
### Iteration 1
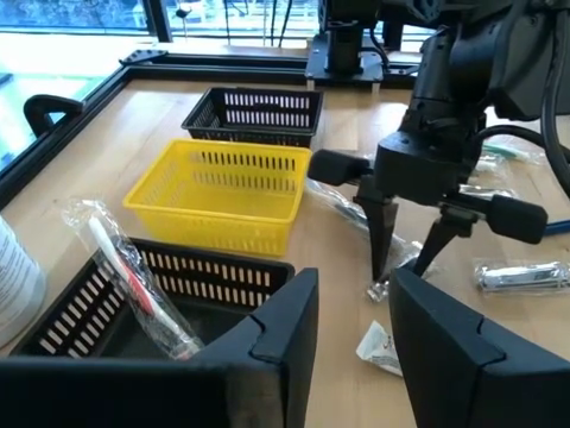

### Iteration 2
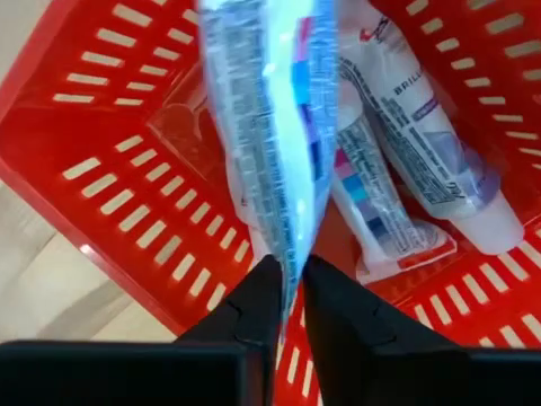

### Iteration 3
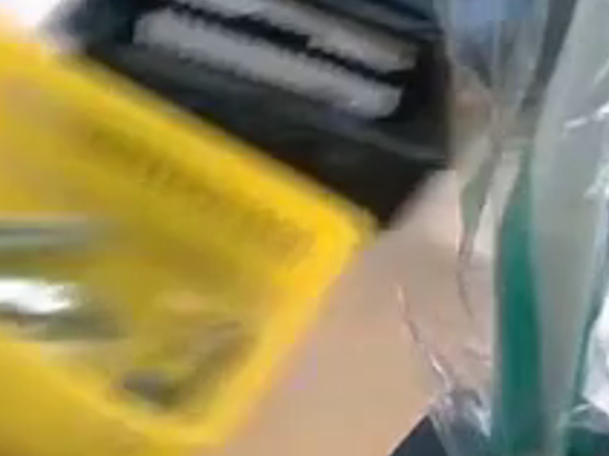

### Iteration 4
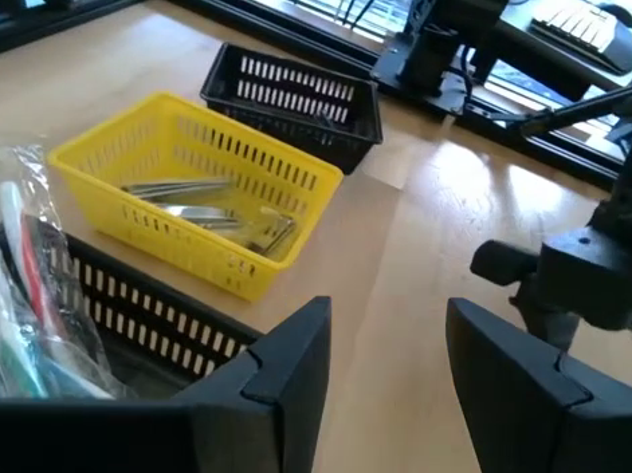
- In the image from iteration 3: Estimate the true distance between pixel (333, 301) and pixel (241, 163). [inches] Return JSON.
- {"estimate_in": 3.0}
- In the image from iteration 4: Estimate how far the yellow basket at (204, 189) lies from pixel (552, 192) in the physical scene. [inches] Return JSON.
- {"estimate_in": 16.0}
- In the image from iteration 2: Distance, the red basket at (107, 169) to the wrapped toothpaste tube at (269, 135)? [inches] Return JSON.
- {"estimate_in": 2.5}
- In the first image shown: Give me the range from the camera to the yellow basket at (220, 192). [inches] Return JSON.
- {"estimate_in": 17.1}
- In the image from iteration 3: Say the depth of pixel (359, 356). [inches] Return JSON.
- {"estimate_in": 13.2}
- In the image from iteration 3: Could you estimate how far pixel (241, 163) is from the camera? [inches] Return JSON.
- {"estimate_in": 11.9}
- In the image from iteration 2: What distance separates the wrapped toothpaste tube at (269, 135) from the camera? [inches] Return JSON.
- {"estimate_in": 2.9}
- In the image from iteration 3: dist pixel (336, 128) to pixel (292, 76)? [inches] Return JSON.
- {"estimate_in": 3.9}
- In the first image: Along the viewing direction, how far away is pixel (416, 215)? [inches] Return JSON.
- {"estimate_in": 15.7}
